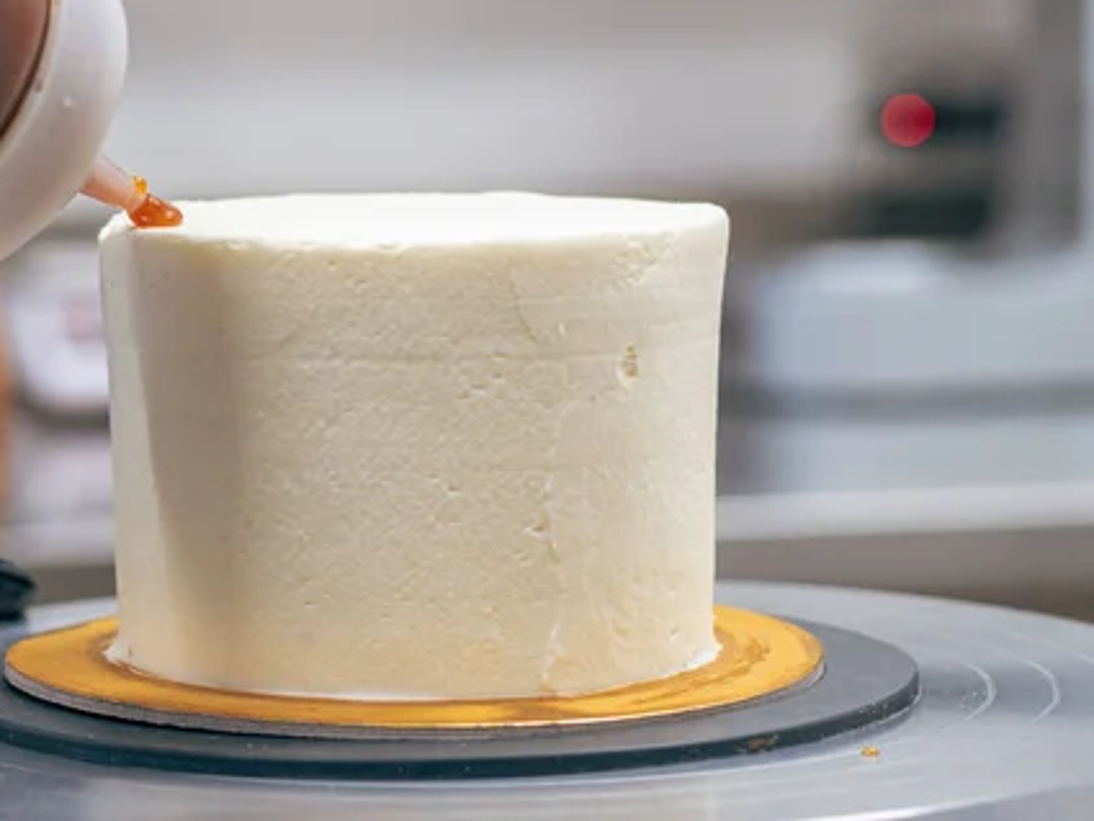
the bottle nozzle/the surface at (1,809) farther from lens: bottle nozzle
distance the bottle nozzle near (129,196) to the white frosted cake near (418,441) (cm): 10.2
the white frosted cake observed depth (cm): 89.9
